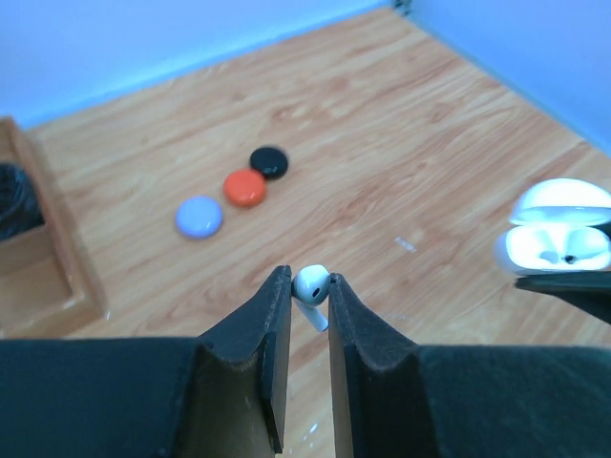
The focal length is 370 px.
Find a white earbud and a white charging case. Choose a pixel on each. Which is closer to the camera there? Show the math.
White earbud: pixel (310, 283), depth ≈ 13.9 cm
White charging case: pixel (552, 239), depth ≈ 16.5 cm
Compare the depths: 13.9 < 16.5
Answer: white earbud
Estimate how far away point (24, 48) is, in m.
0.439
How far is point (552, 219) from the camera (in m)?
0.165
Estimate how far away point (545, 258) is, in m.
0.167
